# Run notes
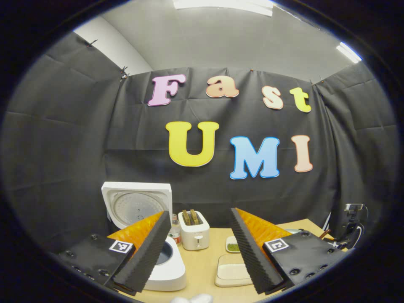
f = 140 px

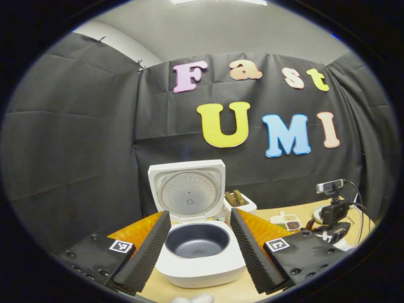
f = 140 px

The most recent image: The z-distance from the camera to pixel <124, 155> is 866 mm.
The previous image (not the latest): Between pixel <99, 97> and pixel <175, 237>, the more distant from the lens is pixel <99, 97>.
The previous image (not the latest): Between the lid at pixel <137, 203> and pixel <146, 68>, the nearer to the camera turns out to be the lid at pixel <137, 203>.
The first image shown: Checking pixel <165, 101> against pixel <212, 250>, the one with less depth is pixel <212, 250>.
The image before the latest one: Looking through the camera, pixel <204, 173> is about 885 mm away.
